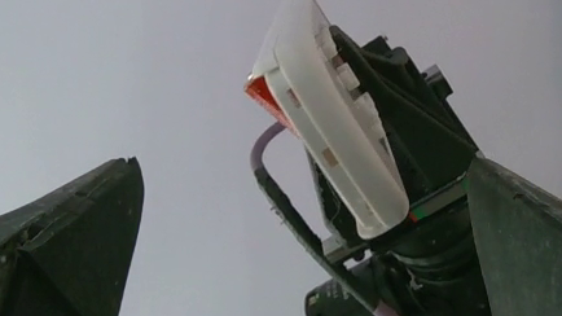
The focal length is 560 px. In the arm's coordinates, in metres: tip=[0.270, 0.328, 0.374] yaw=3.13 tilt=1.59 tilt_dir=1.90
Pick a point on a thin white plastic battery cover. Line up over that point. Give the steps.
Thin white plastic battery cover: at (333, 117)
Going straight down, the gripper lands at: (391, 168)
Offset right in the image ≈ -0.025 m
Offset up in the image ≈ -0.006 m (as if seen from straight overhead; perspective puts the point's pixel above the landing spot)
Image right, in the arm's axes = (cos(yaw), sin(yaw)) = (cos(3.13), sin(3.13)) = (-1.000, 0.012)
Image up, in the arm's axes = (-sin(yaw), cos(yaw)) = (-0.012, -1.000)
Move = offset right × image right + offset up × image up = -0.025 × (-1.000, 0.012) + (-0.006) × (-0.012, -1.000) = (0.025, 0.006) m
New position = tip + move = (0.270, 0.328) + (0.025, 0.006) = (0.295, 0.334) m
Distance to move = √(0.025² + 0.006²) = 0.026 m
Lined up already (within 0.02 m)? 0.026 ≥ 0.02, so no
